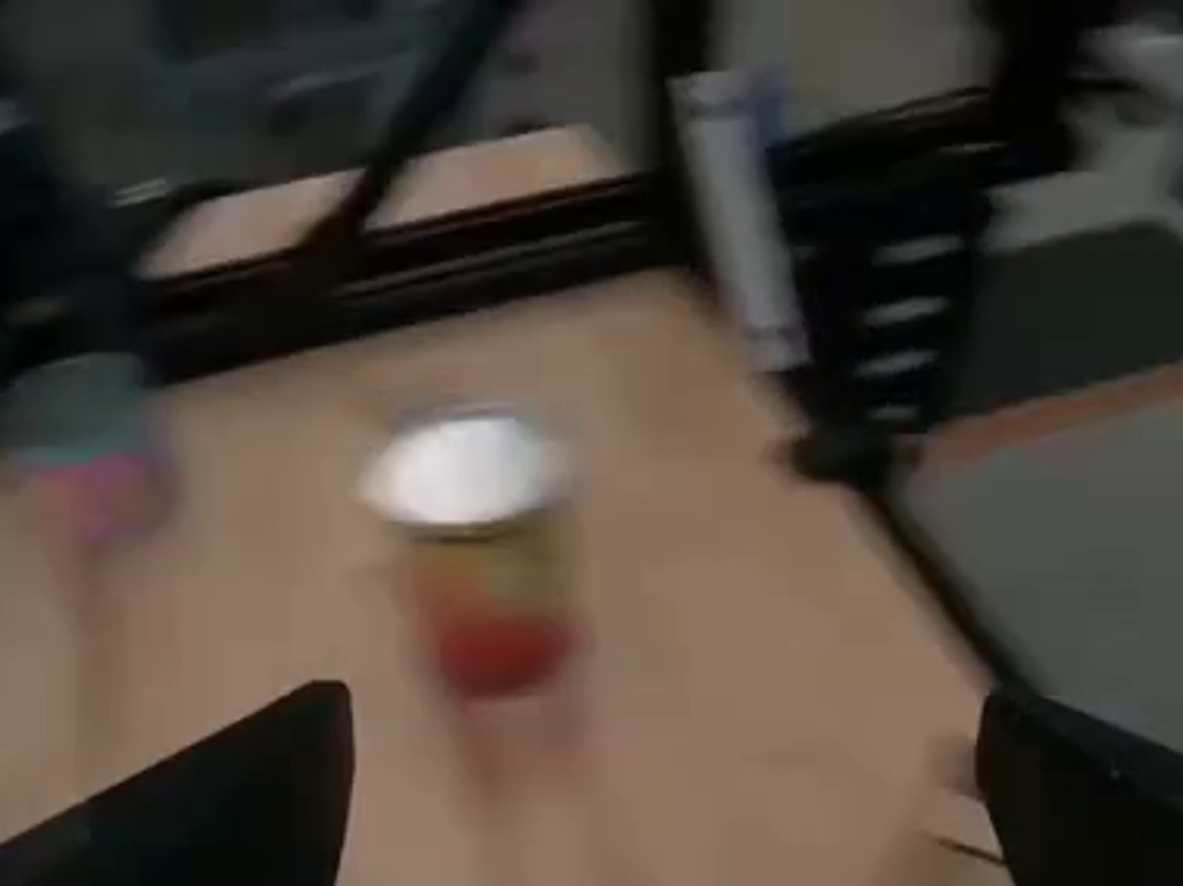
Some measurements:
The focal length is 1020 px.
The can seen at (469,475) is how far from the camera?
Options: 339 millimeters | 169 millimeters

339 millimeters

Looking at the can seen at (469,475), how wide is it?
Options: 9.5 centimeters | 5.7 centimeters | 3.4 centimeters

5.7 centimeters

